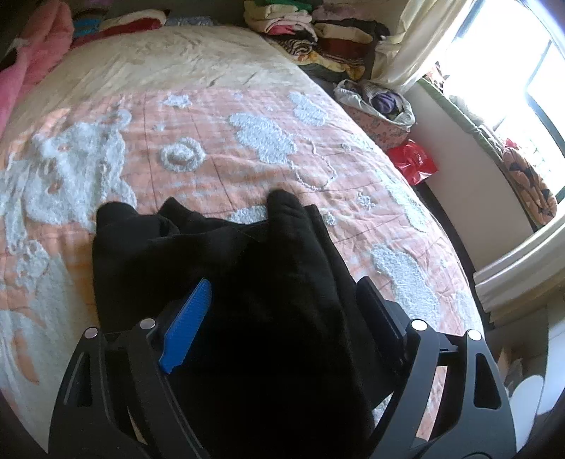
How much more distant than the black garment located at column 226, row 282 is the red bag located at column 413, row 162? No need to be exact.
It's 103 centimeters deeper.
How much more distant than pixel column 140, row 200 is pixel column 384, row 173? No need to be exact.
It's 19 centimeters deeper.
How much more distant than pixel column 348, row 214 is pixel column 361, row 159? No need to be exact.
It's 9 centimeters deeper.
